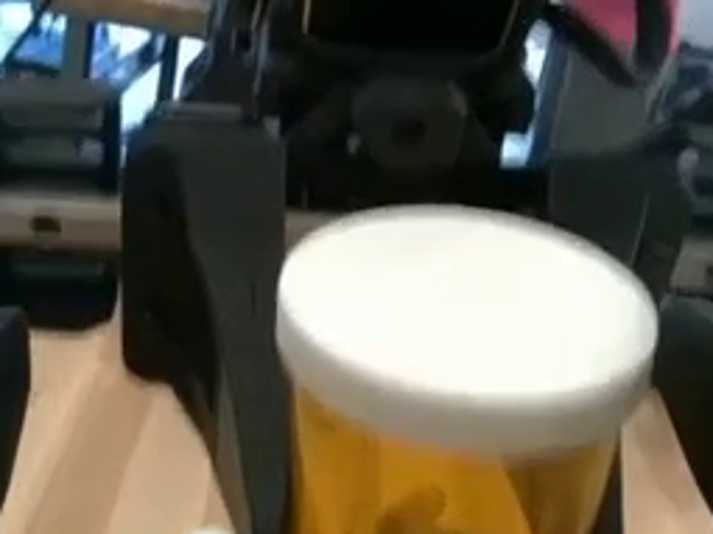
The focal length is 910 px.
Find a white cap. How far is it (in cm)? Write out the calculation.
Location: (465, 320)
Edges: (279, 298), (649, 360)
Size in pixels = √((649 - 279)² + (360 - 298)²) = 375 px
Actual size ≈ 4.2 cm
Depth = focal length · actual size / size in pixels = 910 · 4.2 / 375 = 10.2 cm
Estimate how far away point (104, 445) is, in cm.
49.7
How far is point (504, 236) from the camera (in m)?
0.12
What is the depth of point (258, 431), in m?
0.14
